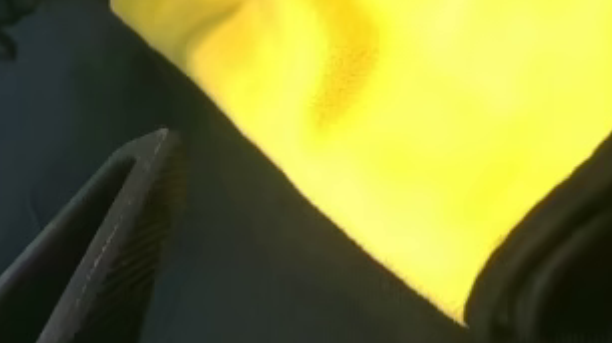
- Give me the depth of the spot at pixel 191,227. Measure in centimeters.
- 30 centimetres.
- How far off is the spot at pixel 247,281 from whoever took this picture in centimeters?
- 27 centimetres.
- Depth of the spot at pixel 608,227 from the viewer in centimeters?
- 18 centimetres.
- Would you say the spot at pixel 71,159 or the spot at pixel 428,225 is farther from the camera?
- The spot at pixel 71,159.
